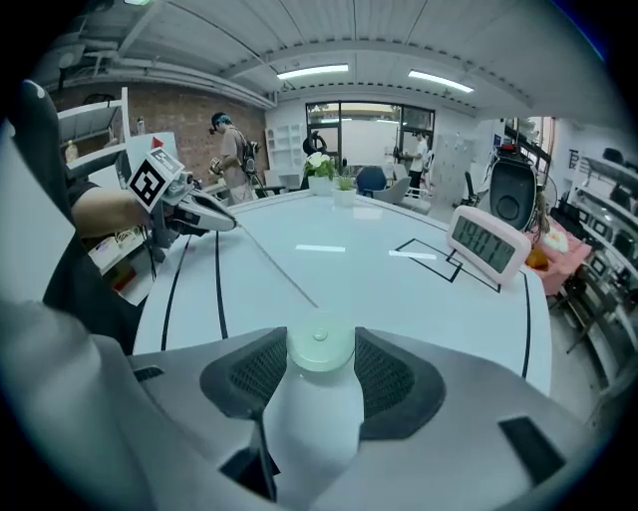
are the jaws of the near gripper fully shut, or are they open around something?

they're partly open, closed around an object between them.

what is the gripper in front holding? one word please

bottle

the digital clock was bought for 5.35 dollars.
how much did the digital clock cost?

the digital clock cost 5.35 dollars.

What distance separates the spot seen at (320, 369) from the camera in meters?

The spot seen at (320, 369) sits about 0.085 metres away.

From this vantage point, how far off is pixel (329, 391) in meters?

Close to 0.084 metres.

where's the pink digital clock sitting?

the pink clock is on the white table, toward the right side.

